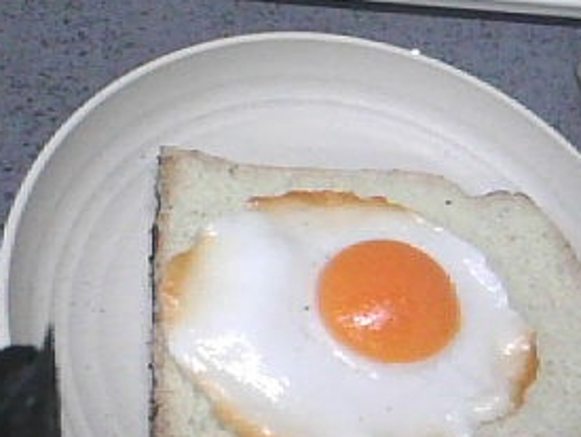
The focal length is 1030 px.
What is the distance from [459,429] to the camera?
284mm

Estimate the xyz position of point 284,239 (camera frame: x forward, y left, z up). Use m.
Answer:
(0.300, 0.002, -0.006)

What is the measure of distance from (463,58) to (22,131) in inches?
6.72

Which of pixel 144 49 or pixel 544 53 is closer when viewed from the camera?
pixel 144 49

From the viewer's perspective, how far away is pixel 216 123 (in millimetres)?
344

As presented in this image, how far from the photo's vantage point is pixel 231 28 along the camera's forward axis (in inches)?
15.01

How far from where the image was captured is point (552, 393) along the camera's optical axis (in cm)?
30.0

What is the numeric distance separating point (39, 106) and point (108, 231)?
0.185 feet

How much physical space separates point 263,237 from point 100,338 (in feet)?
0.175

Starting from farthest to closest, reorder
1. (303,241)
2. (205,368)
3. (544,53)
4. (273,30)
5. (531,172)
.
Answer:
1. (544,53)
2. (273,30)
3. (531,172)
4. (303,241)
5. (205,368)

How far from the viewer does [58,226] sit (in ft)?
0.991

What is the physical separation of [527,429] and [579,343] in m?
0.036

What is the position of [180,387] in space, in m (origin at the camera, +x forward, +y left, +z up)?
(0.276, 0.029, -0.044)

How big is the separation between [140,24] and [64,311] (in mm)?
124

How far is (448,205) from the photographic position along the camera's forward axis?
12.86 inches

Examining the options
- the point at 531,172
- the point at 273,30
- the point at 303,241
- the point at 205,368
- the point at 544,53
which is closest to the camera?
the point at 205,368

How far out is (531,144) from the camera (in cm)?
35.1

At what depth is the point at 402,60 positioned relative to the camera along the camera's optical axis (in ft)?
1.171

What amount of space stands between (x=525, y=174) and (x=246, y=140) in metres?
0.096

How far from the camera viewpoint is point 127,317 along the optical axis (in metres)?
0.301

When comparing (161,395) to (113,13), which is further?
(113,13)

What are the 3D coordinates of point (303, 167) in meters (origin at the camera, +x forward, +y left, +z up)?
(0.333, -0.004, 0.016)
